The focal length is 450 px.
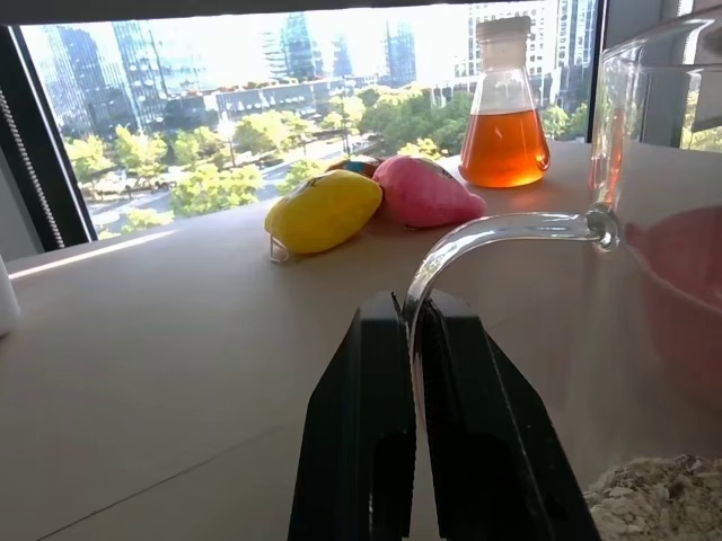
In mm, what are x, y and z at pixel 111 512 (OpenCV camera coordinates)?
(-92, 89, 160)

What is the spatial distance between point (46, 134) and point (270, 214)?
0.449 metres

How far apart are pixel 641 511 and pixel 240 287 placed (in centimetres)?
27.5

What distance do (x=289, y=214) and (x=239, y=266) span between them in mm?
62

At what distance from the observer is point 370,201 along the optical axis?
376 mm

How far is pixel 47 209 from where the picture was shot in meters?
0.625

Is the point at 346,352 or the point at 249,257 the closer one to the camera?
the point at 346,352

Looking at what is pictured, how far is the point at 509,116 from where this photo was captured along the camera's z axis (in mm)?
470

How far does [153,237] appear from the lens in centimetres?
47.0

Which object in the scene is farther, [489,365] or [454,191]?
[454,191]

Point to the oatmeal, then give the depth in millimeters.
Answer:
(661, 496), 125 millimeters

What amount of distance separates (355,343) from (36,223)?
689mm

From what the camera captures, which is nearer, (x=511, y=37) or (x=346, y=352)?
(x=346, y=352)

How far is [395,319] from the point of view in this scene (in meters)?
0.078

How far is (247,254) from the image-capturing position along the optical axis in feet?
1.287

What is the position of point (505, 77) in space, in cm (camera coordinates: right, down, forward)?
(15.2, -20.5, 46.4)

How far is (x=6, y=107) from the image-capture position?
0.572m

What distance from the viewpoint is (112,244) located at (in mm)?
464
